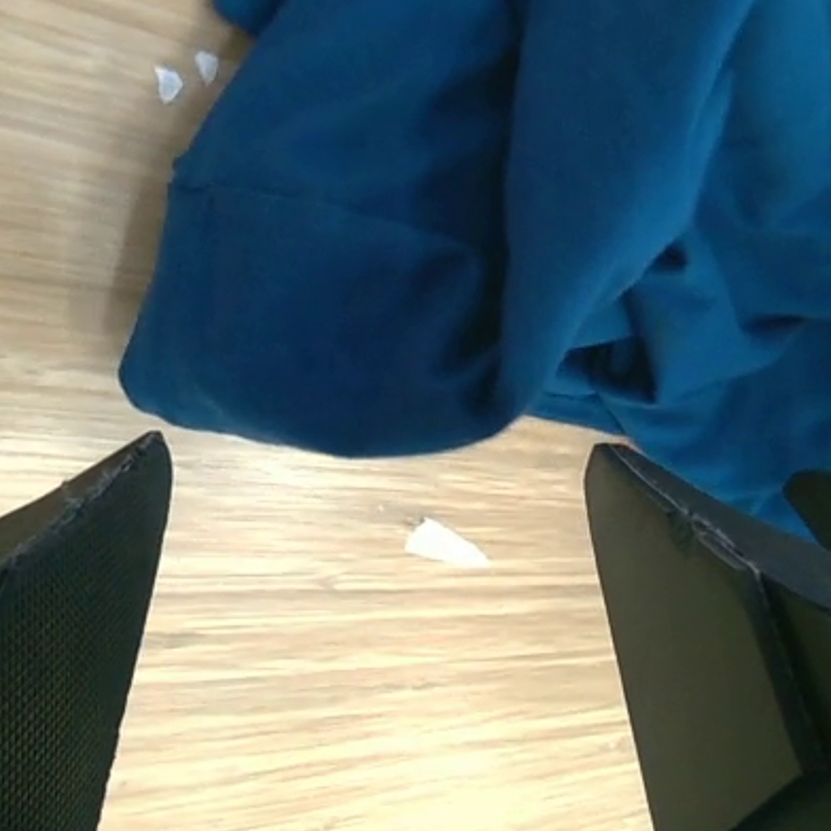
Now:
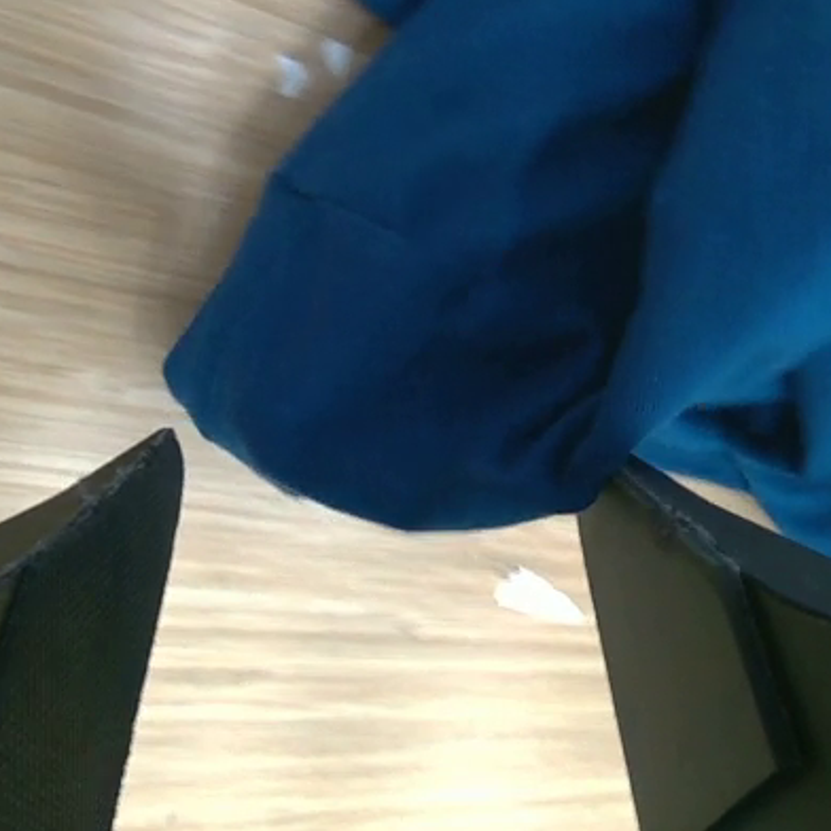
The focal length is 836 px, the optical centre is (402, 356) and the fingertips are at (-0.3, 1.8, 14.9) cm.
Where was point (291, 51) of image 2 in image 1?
[169, 63]
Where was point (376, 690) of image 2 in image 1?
[304, 644]
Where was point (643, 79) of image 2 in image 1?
[471, 67]
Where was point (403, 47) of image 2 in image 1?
[266, 50]
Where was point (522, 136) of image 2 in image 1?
[374, 122]
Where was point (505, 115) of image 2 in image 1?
[357, 104]
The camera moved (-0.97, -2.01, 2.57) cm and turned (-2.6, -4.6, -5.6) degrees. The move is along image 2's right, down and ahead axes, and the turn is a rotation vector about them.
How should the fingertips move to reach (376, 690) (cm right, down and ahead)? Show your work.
Match in image 1: (304, 644)
Lens distortion: small
With the camera's turn undone = (304, 644) rotated by (2.6, 4.6, 5.6) degrees = (347, 593)
Parallax in y = 593 - 690 = -97 px
Pixels from centre = 593 - 356 = 237 px
Depth = (focal length × move down - pixels from centre × move ahead) / parallax = (836 × (-2.01) - 237 × 2.57) / (-97) = (-1680.36 - 609.09) / (-97) = -2289.45 / (-97) = 23.6 cm
Right of the camera = (x - centre x) × depth / focal length = (376 - 402) × 23.6 / 836 = -0.7 cm
Down from the camera = (y - centre y) × depth / focal length = (690 - 356) × 23.6 / 836 = 9.4 cm
Offset = (right, down, depth) - fingertips = (-0.7, 9.4, 23.6) - (-0.3, 1.8, 14.9) = (-0.4, 7.6, 8.7) cm
Between the fingers? no
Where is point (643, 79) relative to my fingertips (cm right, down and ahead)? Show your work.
Match in image 1: (471, 67)
Lens distortion: small
With the camera's turn undone = (471, 67) rotated by (2.6, 4.6, 5.6) degrees = (572, 32)
Parallax in x = 572 - 643 = -71 px
Pixels from centre = 572 - 402 = 170 px
Depth = (focal length × move right - pixels from centre × move ahead) / parallax = (836 × (-0.97) - 170 × 2.57) / (-71) = (-810.92 - 436.9) / (-71) = -1247.82 / (-71) = 17.6 cm
Right of the camera = (x - centre x) × depth / focal length = (643 - 402) × 17.6 / 836 = 5.1 cm
Down from the camera = (y - centre y) × depth / focal length = (79 - 356) × 17.6 / 836 = -5.8 cm
Offset = (right, down, depth) - fingertips = (5.1, -5.8, 17.6) - (-0.3, 1.8, 14.9) = (5.4, -7.6, 2.7) cm
Between the fingers? no
